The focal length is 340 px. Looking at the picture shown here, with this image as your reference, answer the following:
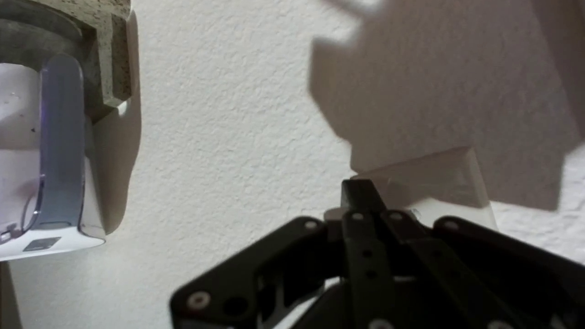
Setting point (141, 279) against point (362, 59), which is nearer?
point (362, 59)

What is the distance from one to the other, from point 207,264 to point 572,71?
27.2cm

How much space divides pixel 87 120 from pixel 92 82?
0.06 m

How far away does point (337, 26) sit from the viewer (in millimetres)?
217

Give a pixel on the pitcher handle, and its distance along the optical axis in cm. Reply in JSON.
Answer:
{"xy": [61, 141], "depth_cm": 28.4}

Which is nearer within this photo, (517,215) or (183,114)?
(517,215)

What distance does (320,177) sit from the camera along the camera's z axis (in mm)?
220

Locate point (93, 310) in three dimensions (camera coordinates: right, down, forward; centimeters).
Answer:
(-25.6, 18.4, 42.5)

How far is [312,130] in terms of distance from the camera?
0.23 metres

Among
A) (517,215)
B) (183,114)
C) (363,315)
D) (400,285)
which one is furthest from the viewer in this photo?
(183,114)

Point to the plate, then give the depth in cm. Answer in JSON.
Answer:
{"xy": [448, 180], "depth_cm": 17.0}

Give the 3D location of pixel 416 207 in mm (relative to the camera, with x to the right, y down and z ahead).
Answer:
(65, 22, 178)

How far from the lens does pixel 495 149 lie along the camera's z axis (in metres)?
0.16

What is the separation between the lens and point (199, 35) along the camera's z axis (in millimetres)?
310

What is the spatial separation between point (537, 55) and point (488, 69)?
19 millimetres

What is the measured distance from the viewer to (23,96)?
0.36 m

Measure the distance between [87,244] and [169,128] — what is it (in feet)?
0.54

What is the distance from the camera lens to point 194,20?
0.32 meters

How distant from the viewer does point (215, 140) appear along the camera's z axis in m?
0.29
